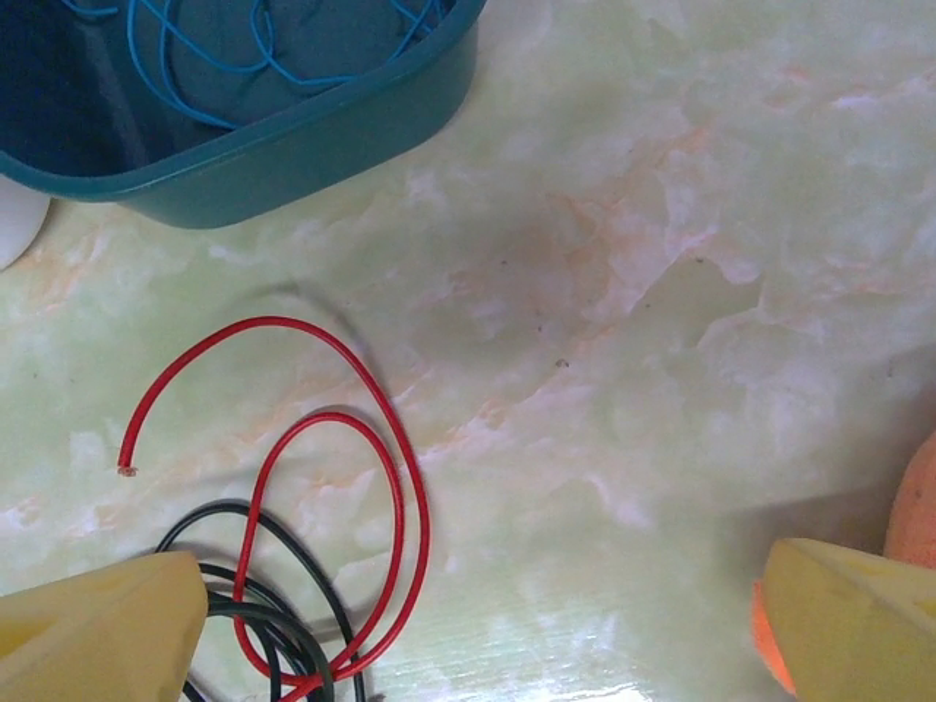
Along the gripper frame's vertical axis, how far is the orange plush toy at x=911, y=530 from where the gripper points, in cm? The gripper's vertical error to the orange plush toy at x=911, y=530, expressed in its own frame, is 4.0 cm down.
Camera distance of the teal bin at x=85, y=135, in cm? The range from the camera to the teal bin at x=85, y=135 is 20.2 cm.
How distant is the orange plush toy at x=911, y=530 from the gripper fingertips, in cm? The orange plush toy at x=911, y=530 lies roughly 13.9 cm from the fingertips.
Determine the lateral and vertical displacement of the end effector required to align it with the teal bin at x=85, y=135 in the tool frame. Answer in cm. The sideways and vertical offset from the gripper's axis to the teal bin at x=85, y=135 is 14.0 cm to the left and 5.8 cm up.
